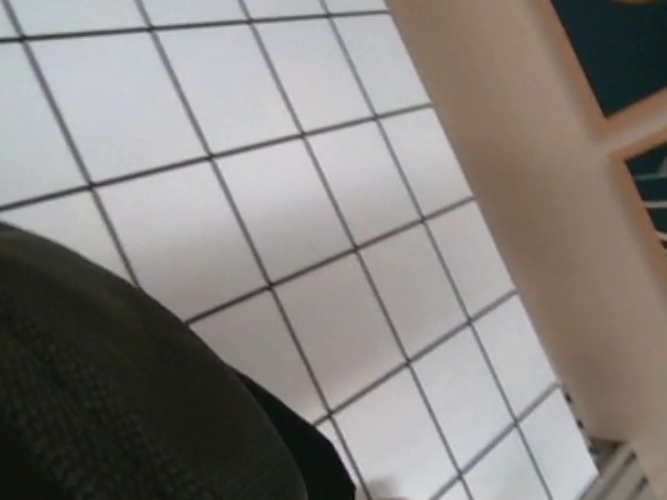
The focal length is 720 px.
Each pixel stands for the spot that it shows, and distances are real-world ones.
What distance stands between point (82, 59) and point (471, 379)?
40.1cm

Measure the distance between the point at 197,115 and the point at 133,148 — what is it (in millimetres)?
65

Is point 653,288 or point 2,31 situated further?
point 653,288

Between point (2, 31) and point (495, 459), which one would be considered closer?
point (2, 31)

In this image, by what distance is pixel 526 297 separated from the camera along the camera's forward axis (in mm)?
776

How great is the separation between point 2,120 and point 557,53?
0.53 meters

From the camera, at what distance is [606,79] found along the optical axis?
0.71m

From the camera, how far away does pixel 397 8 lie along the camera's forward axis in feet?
2.60

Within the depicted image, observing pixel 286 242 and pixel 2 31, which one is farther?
pixel 286 242

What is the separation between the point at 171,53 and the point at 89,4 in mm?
64

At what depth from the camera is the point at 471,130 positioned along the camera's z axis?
80.2cm

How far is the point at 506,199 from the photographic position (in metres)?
0.80

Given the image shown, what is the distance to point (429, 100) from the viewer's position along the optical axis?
73.3 centimetres

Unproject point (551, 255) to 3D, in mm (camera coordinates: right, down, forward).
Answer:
(229, 7, 780)

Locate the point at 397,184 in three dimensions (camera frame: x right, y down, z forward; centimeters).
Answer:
(5.5, -5.6, 64.9)

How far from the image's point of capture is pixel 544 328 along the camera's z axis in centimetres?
80.4

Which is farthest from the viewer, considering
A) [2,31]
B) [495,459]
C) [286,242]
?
[495,459]

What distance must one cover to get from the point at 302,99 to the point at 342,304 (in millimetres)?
175

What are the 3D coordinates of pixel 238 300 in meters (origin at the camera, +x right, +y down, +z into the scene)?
(-0.064, 0.035, 0.484)

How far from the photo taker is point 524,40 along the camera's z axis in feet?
2.45

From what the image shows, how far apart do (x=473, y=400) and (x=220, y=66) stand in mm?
343

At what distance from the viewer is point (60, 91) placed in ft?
1.47

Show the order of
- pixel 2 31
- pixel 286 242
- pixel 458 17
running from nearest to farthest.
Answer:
pixel 2 31
pixel 286 242
pixel 458 17
